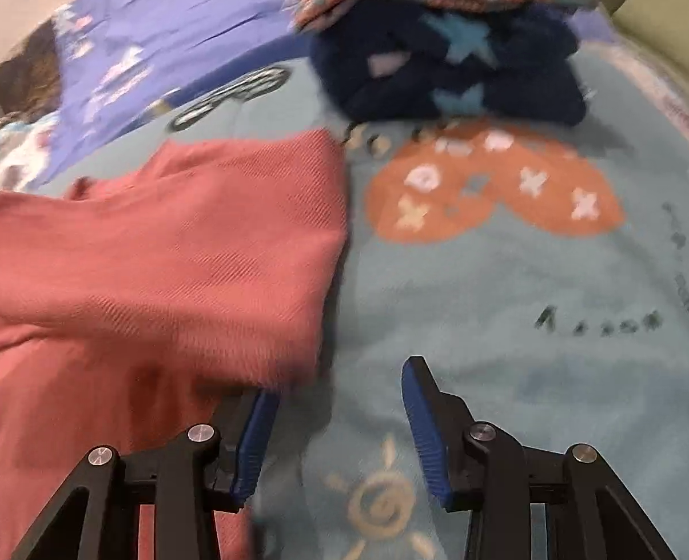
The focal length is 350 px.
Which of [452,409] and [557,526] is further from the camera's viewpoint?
[452,409]

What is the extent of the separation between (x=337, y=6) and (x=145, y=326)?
0.194 metres

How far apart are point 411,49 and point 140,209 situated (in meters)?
0.187

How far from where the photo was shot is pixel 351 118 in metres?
0.218

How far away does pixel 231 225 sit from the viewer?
151 mm

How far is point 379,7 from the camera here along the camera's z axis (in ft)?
0.536

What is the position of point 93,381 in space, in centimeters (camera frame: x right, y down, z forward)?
(-13.4, 5.5, 14.9)

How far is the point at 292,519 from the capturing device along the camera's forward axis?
0.102 meters

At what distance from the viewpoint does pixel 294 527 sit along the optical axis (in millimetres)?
101

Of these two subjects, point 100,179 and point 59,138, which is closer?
point 100,179

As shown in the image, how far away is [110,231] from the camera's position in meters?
0.159

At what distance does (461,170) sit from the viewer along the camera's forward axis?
0.178m

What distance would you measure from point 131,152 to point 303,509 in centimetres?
38.1

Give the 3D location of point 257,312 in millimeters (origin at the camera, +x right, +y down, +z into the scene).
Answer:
(-29, 11, 114)

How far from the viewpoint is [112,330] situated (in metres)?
0.096

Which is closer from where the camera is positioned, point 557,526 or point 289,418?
point 557,526

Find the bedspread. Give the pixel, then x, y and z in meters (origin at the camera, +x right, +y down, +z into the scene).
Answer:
(541, 309), at (0.080, 0.012, 0.128)

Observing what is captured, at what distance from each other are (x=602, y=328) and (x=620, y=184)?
112 millimetres
